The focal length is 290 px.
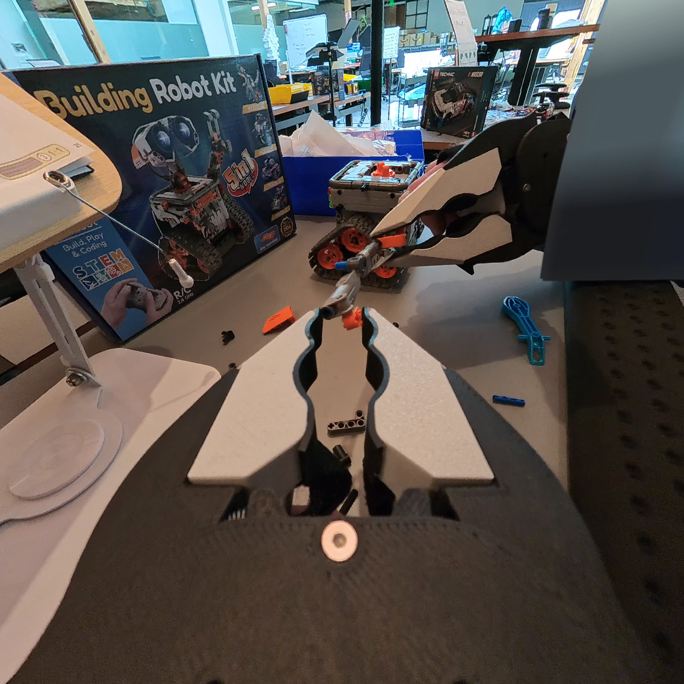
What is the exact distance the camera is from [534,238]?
0.222m

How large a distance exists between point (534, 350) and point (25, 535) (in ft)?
1.402

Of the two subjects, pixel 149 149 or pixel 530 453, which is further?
pixel 149 149

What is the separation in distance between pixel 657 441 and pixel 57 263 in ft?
1.618

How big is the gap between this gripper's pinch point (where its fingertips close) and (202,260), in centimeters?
29.9

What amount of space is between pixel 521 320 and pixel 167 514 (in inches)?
12.92

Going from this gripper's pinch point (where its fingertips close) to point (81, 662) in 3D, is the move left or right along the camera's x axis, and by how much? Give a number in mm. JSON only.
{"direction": "left", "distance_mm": 34}

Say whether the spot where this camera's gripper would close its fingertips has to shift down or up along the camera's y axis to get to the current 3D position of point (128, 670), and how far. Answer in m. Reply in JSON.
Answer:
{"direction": "down", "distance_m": 0.058}

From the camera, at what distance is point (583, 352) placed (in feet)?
0.843

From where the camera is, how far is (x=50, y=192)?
160 mm

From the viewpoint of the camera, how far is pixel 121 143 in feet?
0.886

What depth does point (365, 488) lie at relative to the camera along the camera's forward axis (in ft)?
0.663

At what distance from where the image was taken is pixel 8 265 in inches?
6.07

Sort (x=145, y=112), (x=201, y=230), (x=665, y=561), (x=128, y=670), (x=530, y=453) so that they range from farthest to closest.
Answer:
1. (x=201, y=230)
2. (x=145, y=112)
3. (x=665, y=561)
4. (x=530, y=453)
5. (x=128, y=670)

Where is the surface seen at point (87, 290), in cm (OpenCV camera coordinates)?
(-25.2, -5.1, 28.3)

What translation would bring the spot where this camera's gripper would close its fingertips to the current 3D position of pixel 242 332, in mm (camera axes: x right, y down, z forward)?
(-115, 5, 177)

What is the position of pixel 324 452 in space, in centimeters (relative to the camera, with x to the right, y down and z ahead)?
(-1.4, 8.5, 21.9)

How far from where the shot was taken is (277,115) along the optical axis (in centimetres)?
221.7

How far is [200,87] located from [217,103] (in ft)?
0.073

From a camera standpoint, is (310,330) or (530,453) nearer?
(530,453)

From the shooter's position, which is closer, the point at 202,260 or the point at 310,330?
the point at 310,330

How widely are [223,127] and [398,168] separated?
0.217m

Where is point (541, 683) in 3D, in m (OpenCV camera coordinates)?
(0.025, 0.043, 0.036)

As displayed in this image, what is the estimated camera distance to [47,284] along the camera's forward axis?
0.195m

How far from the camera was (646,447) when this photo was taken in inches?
7.45

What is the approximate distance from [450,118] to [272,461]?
6.346 ft

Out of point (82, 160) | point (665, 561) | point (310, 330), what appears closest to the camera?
point (310, 330)
